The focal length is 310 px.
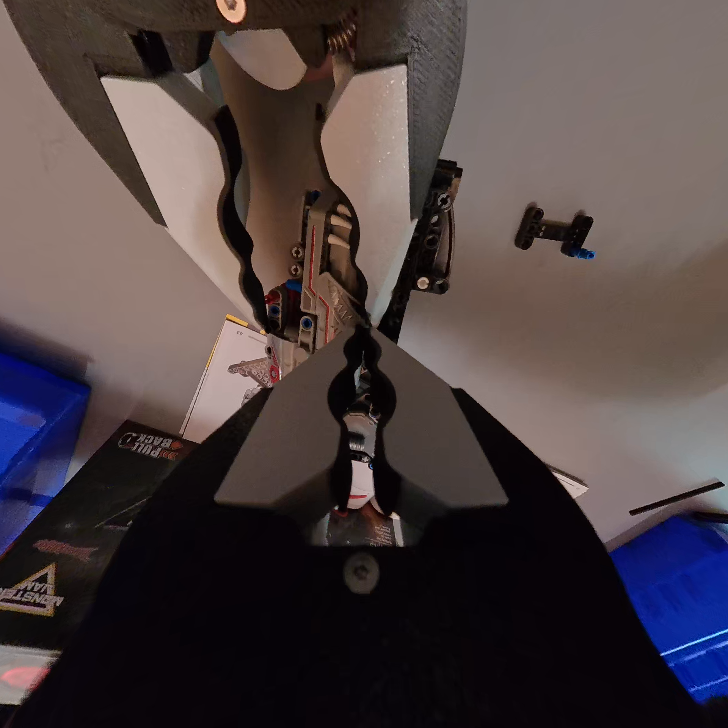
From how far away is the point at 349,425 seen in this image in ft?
0.581

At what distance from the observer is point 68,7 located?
65 mm

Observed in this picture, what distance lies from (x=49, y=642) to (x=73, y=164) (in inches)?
9.50

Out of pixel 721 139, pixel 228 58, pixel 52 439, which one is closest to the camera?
pixel 228 58

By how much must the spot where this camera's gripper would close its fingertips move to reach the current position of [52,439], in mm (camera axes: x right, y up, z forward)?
(-206, -64, 50)

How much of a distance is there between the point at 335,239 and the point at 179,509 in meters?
0.114

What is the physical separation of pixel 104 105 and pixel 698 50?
0.260m

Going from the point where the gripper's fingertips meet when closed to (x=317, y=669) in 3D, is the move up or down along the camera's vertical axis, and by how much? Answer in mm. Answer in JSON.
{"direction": "down", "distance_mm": 55}

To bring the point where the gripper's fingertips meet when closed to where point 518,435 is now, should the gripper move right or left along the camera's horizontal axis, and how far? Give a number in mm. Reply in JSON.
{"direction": "right", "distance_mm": 144}

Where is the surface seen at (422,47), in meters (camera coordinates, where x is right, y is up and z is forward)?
(0.014, 0.074, 0.071)

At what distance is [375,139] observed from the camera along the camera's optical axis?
0.086 m

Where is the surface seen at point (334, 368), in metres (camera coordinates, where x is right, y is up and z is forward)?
(-0.010, -0.002, 0.106)

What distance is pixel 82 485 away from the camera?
201mm

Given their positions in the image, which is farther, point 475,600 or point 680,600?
point 680,600

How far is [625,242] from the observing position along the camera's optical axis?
0.198 m

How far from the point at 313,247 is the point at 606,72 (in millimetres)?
175

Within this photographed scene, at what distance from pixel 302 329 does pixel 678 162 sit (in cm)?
23.6

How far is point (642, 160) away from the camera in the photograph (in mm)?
175

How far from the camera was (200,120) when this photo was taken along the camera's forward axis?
0.083 meters

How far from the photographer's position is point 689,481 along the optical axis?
0.331 meters

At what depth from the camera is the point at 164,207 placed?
0.100 m

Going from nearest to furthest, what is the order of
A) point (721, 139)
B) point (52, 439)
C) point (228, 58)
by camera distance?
point (228, 58)
point (721, 139)
point (52, 439)

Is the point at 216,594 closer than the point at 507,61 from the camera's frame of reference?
Yes

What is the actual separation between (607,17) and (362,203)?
166mm

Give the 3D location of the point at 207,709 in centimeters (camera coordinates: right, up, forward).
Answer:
(-1.9, -4.2, 3.7)

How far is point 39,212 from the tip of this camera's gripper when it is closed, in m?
0.199

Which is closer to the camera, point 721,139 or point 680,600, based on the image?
point 721,139
